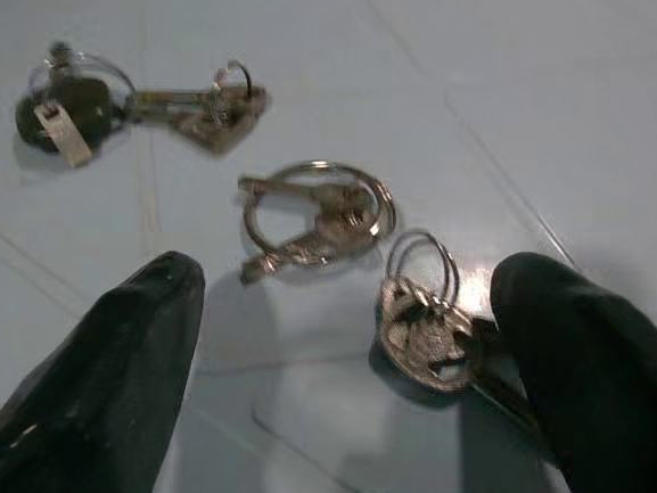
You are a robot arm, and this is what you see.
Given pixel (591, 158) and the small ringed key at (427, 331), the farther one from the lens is pixel (591, 158).
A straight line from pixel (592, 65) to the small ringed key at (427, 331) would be 0.14 metres long.
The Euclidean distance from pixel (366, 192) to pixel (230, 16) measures 0.12 metres.
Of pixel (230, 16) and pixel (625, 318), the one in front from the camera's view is pixel (625, 318).
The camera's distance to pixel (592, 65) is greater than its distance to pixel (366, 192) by 0.04 metres.
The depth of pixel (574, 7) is 0.21 metres.
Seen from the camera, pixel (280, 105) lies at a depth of 0.16 metres.
